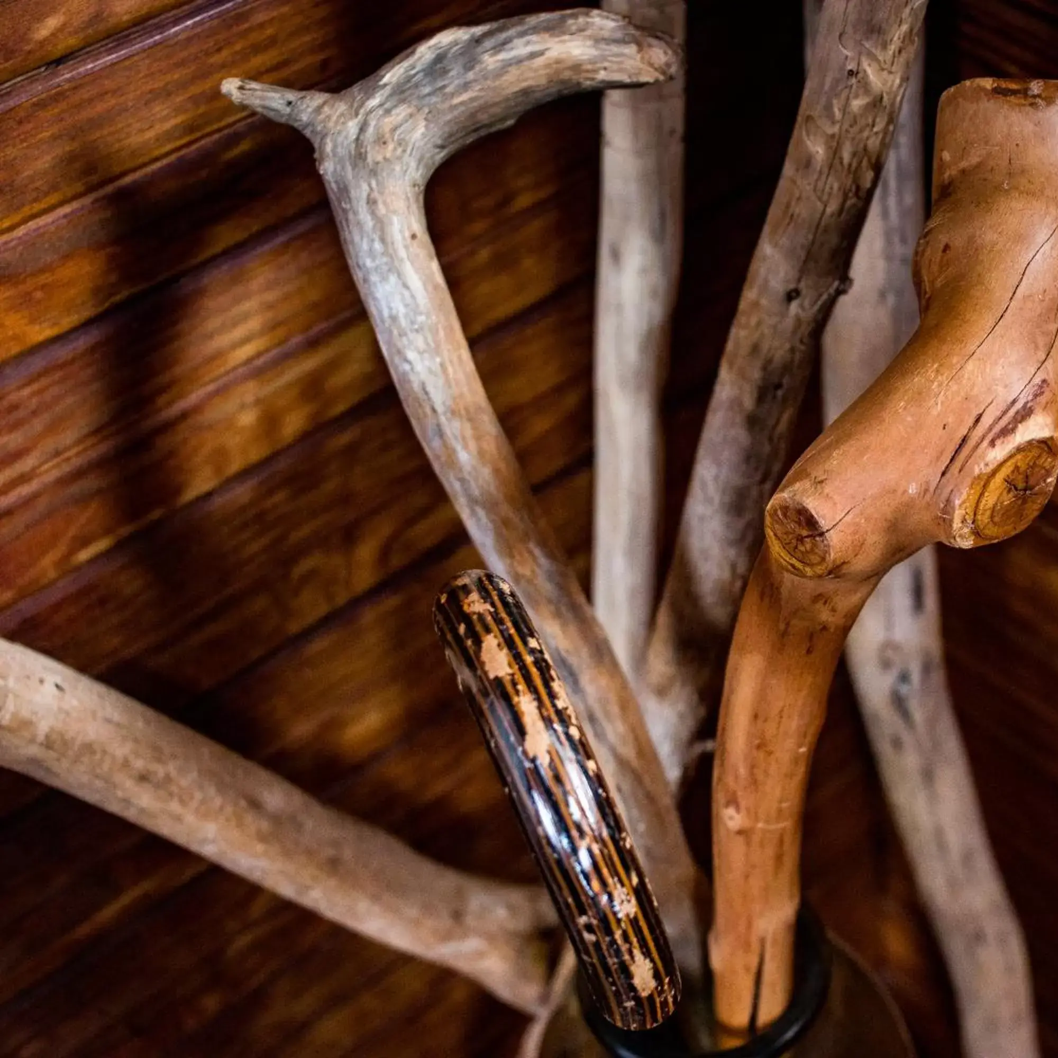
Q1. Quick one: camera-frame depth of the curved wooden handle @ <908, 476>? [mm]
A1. About 801 mm from the camera.

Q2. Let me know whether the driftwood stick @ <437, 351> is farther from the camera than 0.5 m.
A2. yes

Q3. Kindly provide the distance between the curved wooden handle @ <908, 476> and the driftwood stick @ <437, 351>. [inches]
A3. About 8.5 in, straight-line.

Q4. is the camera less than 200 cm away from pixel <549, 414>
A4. yes

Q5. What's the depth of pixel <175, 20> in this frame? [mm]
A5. That's 942 mm.

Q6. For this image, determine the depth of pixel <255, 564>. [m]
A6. Depth: 1.089 m.

